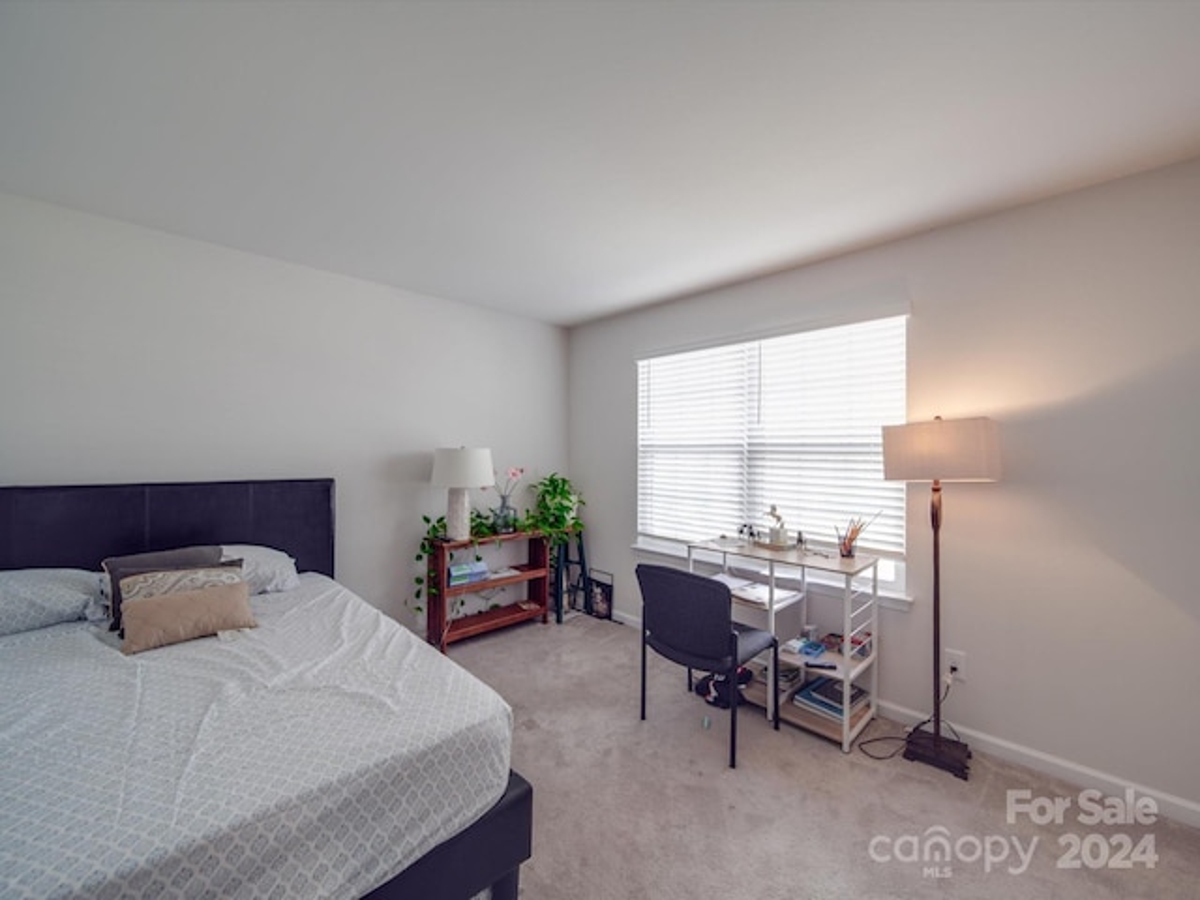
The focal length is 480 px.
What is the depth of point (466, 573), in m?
3.381
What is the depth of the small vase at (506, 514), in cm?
363.5
